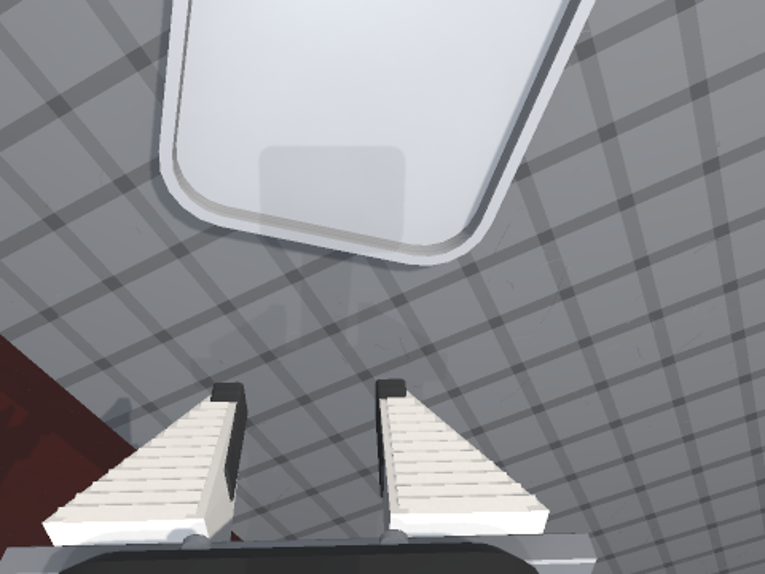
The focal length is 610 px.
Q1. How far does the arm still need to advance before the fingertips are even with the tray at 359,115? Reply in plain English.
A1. The approach-axis offset between the TCP and the tray is 0.235 m.

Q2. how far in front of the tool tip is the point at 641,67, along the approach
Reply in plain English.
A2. The gripper's remaining advance to be level with the point at 641,67 is 0.244 m.

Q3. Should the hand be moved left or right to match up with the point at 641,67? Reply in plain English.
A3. In this image, the point at 641,67 sits on the gripper's right.

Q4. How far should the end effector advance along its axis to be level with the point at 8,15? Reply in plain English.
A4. Counting only the direction the gripper points, the point at 8,15 is ahead of the jaw tips by 0.231 m.

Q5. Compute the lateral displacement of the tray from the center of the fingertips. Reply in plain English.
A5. The left/right gap between the gripper fingers and the tray measures 0.018 m right.

